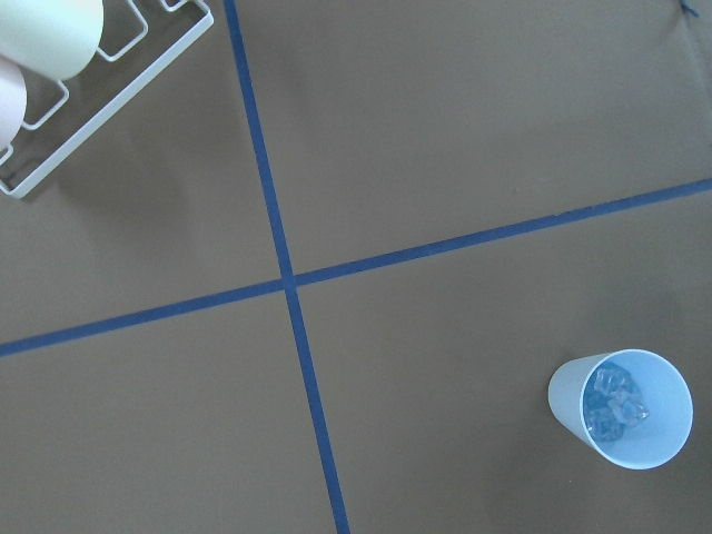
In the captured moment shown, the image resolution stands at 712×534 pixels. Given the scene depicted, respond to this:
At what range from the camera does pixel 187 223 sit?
0.433 meters

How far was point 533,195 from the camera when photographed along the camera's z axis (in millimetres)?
444

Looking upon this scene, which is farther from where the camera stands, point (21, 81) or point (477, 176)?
point (477, 176)

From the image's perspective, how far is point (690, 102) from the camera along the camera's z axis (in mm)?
457

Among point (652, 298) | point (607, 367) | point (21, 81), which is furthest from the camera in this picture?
point (652, 298)

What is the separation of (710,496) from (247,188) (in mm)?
458

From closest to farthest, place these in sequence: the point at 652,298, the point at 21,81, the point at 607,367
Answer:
the point at 21,81 < the point at 607,367 < the point at 652,298

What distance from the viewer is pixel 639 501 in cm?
41.7

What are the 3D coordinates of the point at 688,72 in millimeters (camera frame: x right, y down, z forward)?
(297, -177, 461)

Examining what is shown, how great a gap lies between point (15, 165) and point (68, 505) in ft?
0.922

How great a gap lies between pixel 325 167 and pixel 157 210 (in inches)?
5.72

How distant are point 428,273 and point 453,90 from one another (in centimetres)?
16.2

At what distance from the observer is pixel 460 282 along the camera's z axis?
433 mm

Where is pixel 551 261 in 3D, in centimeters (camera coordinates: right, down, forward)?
(16.4, -0.7, 43.7)

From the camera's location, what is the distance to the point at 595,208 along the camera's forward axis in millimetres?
444

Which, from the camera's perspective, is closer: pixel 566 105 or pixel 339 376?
pixel 339 376

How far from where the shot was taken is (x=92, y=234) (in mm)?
430

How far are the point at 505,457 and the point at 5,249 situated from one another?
0.444 metres

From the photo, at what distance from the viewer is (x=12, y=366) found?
1.363ft

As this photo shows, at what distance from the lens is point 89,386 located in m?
0.415

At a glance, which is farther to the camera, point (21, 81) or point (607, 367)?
point (607, 367)

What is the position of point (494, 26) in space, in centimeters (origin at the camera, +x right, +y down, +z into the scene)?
(12.3, -21.7, 46.0)

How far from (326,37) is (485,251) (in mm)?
233
